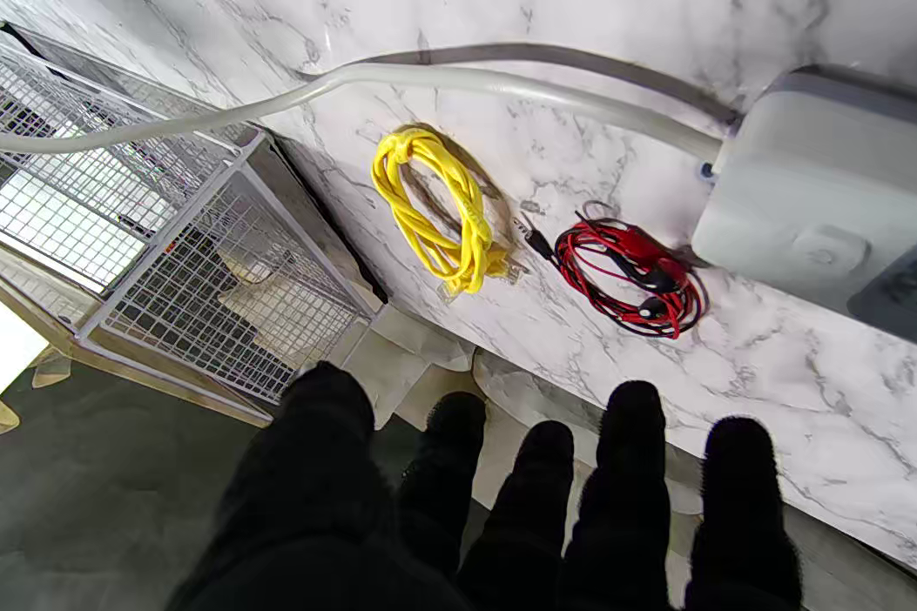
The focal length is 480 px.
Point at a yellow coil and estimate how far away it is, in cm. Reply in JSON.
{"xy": [461, 262], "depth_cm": 26.8}
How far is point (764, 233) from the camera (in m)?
0.125
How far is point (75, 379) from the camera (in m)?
0.888
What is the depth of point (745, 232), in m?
0.128
